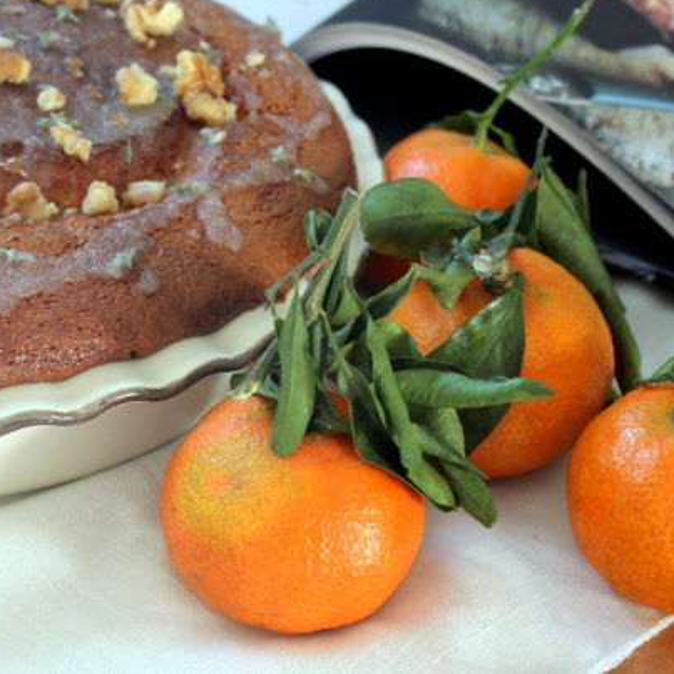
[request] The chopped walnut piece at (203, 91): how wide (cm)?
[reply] 1.3
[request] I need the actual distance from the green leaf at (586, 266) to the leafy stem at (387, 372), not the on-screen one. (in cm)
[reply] 9.2
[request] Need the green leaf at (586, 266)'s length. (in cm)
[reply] 6.0
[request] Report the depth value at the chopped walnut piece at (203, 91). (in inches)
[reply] 19.9
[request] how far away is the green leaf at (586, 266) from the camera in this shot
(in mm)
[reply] 482
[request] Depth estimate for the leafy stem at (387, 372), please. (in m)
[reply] 0.410
